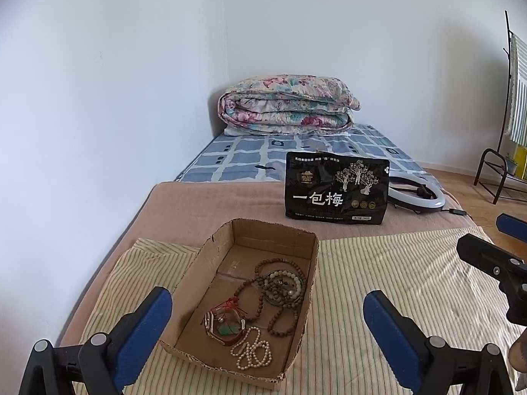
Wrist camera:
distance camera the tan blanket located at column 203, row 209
22.8 inches
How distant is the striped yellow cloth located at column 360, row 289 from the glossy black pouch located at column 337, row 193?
8.8 inches
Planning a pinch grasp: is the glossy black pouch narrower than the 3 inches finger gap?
No
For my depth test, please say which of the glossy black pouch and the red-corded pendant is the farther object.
The glossy black pouch
